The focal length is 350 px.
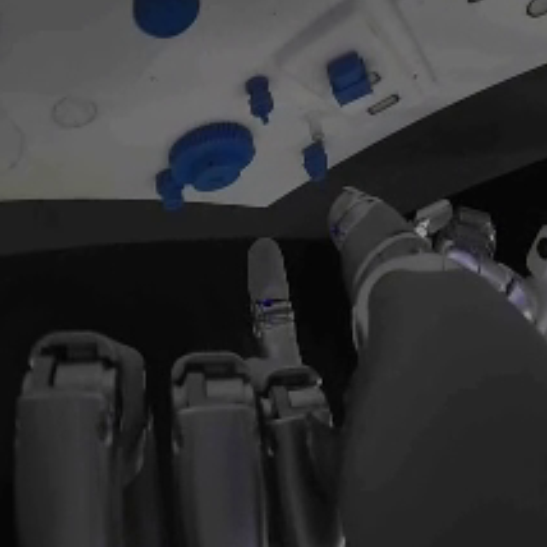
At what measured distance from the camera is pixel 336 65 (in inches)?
7.07

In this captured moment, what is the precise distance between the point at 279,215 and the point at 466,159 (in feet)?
0.935

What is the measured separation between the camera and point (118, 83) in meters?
0.161

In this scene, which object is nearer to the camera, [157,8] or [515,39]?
[157,8]

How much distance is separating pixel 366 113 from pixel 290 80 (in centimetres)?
7.5

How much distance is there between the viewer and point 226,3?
0.138 m

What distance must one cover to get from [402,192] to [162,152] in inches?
17.03

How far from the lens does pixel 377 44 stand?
6.80 inches

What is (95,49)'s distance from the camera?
0.440 ft

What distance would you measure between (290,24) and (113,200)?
0.613 ft

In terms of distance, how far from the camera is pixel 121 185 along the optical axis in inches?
10.11

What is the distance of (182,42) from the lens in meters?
0.152

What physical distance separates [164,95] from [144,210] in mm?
154

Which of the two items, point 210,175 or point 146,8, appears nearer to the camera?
point 146,8

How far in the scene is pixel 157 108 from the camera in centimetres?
19.1

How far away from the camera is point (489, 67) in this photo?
0.693 feet

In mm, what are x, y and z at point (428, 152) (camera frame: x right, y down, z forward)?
(186, -125, 386)

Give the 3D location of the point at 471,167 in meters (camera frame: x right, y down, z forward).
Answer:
(0.317, -0.149, 0.490)

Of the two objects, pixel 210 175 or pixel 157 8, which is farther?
pixel 210 175

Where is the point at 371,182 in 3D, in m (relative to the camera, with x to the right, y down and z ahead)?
(0.134, -0.104, 0.460)

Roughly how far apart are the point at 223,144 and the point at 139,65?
8.2 centimetres
